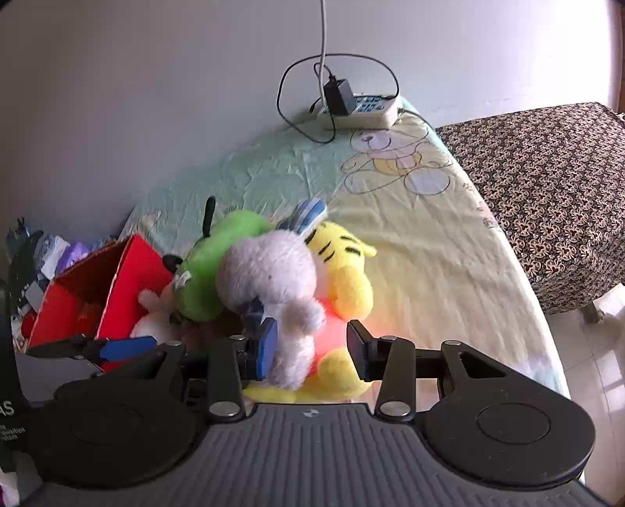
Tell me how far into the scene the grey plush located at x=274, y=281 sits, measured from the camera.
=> The grey plush located at x=274, y=281 appears at a camera distance of 0.185 meters.
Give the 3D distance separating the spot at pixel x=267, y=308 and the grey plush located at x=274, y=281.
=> The straight-line distance between the spot at pixel x=267, y=308 and the grey plush located at x=274, y=281 is 0.020 meters.
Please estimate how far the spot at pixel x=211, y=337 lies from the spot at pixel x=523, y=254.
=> The straight-line distance between the spot at pixel x=211, y=337 and the spot at pixel x=523, y=254 is 0.446 meters.
